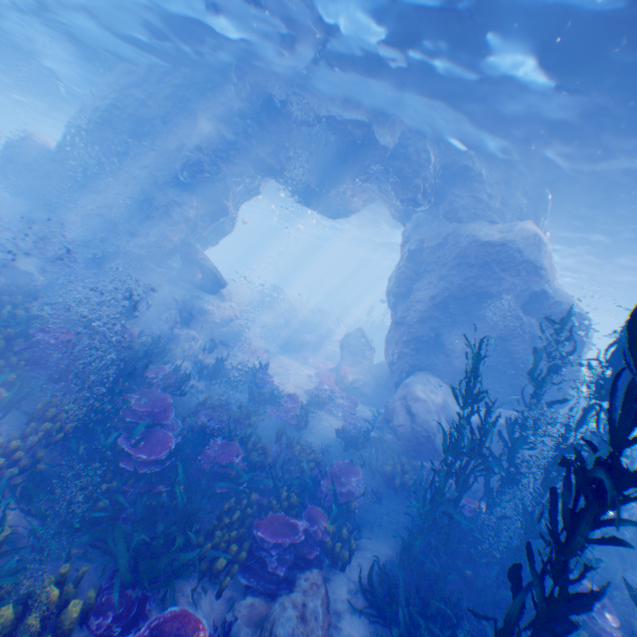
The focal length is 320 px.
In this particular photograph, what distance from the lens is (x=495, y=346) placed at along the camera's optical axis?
485 inches

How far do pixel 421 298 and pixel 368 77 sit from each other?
27.6ft

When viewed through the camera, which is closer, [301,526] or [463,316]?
[301,526]

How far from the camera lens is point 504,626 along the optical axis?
3.62 metres

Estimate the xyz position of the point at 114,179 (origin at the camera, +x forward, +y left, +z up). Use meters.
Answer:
(16.23, 10.37, 7.08)

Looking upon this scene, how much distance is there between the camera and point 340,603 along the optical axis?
20.7 feet

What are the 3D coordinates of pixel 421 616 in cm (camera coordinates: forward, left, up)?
(582, -188, -544)

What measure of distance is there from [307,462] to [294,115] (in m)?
12.6

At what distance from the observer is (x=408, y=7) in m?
7.92

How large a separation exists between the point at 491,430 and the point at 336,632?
15.7ft

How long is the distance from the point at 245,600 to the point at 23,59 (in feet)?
96.7

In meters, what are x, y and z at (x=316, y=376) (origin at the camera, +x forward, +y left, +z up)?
(19.78, 0.15, -3.62)

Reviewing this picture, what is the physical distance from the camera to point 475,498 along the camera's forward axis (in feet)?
30.2

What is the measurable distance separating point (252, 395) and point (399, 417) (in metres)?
5.89

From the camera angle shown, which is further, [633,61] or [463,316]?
[463,316]

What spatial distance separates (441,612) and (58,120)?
46.0 m

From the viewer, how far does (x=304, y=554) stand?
6.54 meters

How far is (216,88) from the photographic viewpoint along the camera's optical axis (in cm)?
1438

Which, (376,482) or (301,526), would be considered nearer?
(301,526)

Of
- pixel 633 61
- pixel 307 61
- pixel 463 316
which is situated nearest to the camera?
pixel 633 61

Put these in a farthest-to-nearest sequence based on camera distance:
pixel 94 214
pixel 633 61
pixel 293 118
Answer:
pixel 94 214, pixel 293 118, pixel 633 61

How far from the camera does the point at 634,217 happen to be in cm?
1453

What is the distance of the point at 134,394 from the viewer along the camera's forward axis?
8.10 meters
